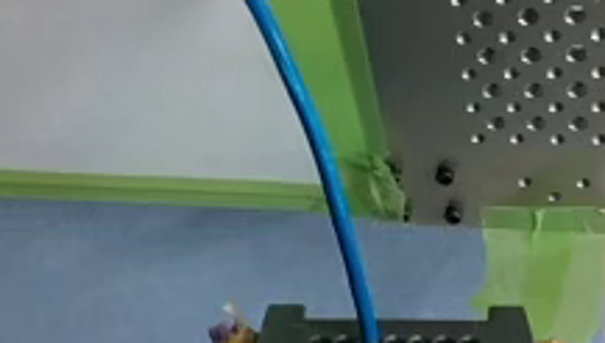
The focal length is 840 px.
camera range to the point at (x=37, y=59) = 49.4 cm
camera-to-point at (x=366, y=110) distance = 43.4 cm
the point at (x=132, y=165) camera range = 53.1 cm
the point at (x=101, y=257) range from camera = 65.5 cm
the point at (x=589, y=165) observed depth = 41.5 cm
